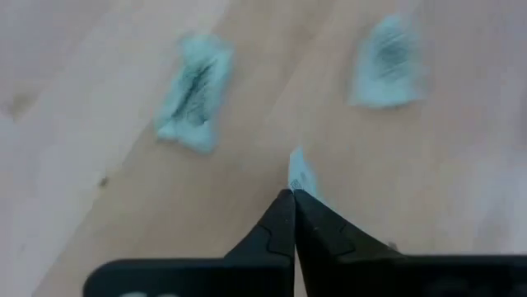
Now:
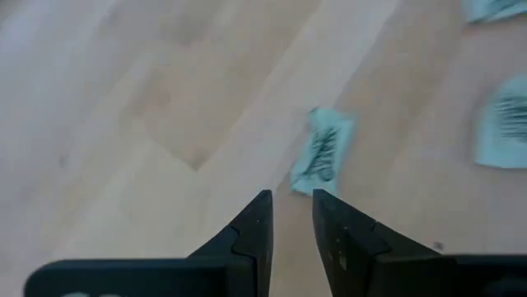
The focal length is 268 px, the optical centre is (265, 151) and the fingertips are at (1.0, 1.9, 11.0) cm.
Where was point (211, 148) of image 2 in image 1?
[36, 90]
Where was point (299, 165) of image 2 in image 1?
[166, 105]
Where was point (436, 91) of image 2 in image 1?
[320, 24]
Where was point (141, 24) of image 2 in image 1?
out of view
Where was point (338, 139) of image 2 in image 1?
[213, 73]
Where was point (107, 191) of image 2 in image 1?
out of view
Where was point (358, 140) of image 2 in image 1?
[237, 76]
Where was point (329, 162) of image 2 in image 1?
[203, 101]
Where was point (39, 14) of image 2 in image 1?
out of view
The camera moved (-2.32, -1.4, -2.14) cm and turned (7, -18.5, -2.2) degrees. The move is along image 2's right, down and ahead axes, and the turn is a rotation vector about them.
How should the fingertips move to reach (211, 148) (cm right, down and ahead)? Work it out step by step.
In image 1: (36, 90)
Lens distortion: small
With the camera's turn undone = (36, 90) rotated by (-7, 18.5, 2.2) degrees = (161, 126)
Parallax in x = 161 - 211 = -50 px
Pixels from centre = 161 - 265 = -104 px
Depth = (focal length · move right - pixels from centre · move ahead) / parallax = (268 · (-2.32) - (-104) · (-2.14)) / (-50) = (-621.76 - 222.56) / (-50) = -844.32 / (-50) = 16.9 cm
Right of the camera = (x - centre x) · depth / focal length = (211 - 265) · 16.9 / 268 = -3.4 cm
Down from the camera = (y - centre y) · depth / focal length = (148 - 151) · 16.9 / 268 = -0.2 cm
From the fingertips = (right, down, depth) - fingertips = (-3.4, -0.2, 16.9) - (1.0, 1.9, 11.0) = (-4.4, -2.1, 5.9) cm
Between the fingers? no
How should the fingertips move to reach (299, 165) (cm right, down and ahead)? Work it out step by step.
In image 1: (166, 105)
Lens distortion: small
With the camera's turn undone = (166, 105) rotated by (-7, 18.5, 2.2) degrees = (259, 138)
Parallax in x = 259 - 299 = -40 px
Pixels from centre = 259 - 265 = -6 px
Depth = (focal length · move right - pixels from centre · move ahead) / parallax = (268 · (-2.32) - (-6) · (-2.14)) / (-40) = (-621.76 - 12.84) / (-40) = -634.6 / (-40) = 15.9 cm
Right of the camera = (x - centre x) · depth / focal length = (299 - 265) · 15.9 / 268 = 2.0 cm
Down from the camera = (y - centre y) · depth / focal length = (165 - 151) · 15.9 / 268 = 0.8 cm
From the fingertips = (right, down, depth) - fingertips = (2.0, 0.8, 15.9) - (1.0, 1.9, 11.0) = (1.0, -1.1, 4.9) cm
Between the fingers? no
